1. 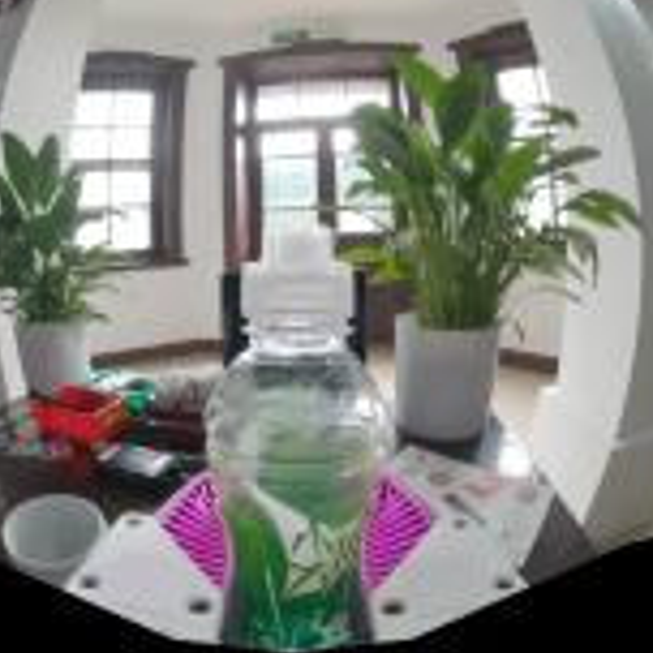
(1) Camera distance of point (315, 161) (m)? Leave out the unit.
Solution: 3.38
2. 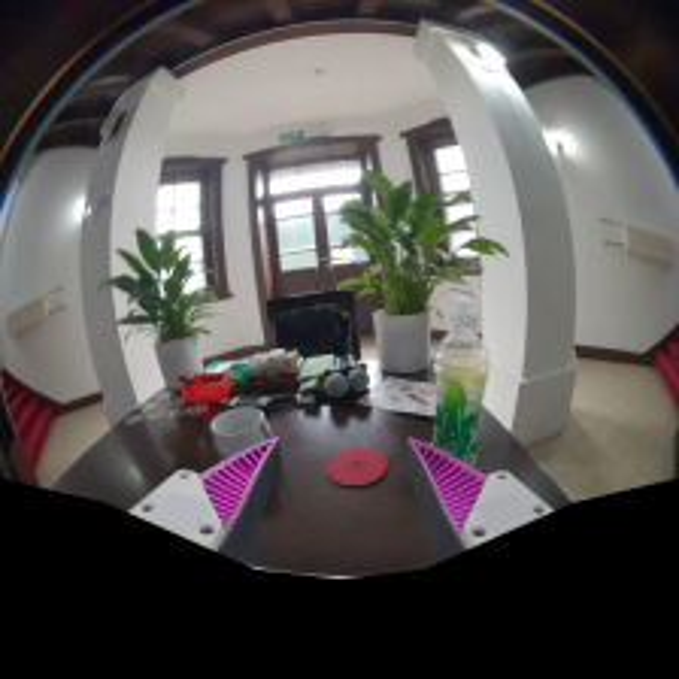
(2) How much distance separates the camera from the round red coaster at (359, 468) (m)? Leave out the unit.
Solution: 0.39
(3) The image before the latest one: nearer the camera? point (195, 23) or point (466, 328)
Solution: point (466, 328)
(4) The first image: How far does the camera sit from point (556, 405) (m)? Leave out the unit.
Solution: 1.16
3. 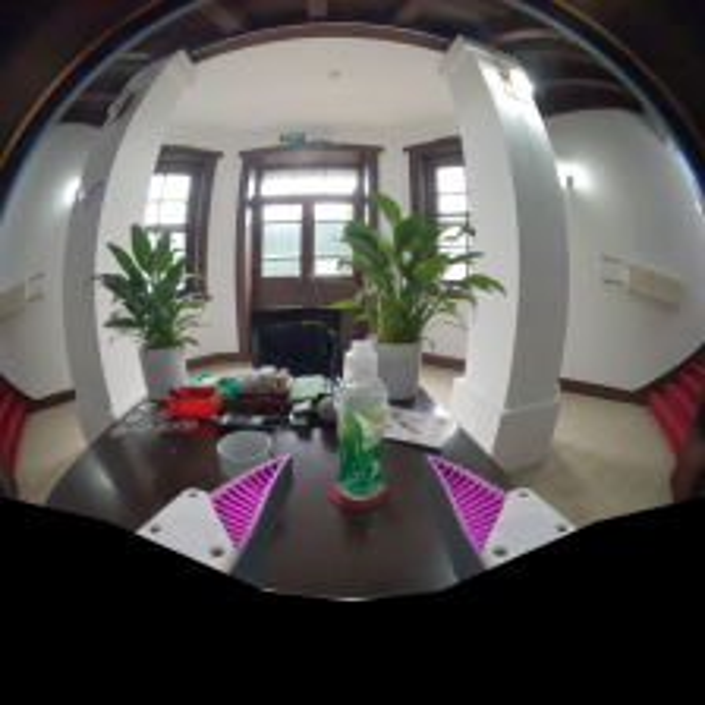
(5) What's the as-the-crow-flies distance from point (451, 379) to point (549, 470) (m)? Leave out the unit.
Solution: 1.85
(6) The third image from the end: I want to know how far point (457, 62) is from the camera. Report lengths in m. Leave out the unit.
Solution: 2.65
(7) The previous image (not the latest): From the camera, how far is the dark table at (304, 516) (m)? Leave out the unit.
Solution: 0.30
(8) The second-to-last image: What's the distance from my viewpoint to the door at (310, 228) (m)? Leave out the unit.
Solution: 3.55
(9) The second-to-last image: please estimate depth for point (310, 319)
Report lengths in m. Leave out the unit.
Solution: 1.24
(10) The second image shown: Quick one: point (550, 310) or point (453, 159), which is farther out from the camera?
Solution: point (453, 159)
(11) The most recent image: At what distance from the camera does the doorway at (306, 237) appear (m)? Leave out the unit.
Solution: 3.49
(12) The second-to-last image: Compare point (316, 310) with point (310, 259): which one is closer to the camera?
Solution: point (316, 310)
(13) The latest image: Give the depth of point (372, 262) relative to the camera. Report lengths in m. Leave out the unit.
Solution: 0.70
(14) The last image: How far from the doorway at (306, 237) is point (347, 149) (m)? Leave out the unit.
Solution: 1.36
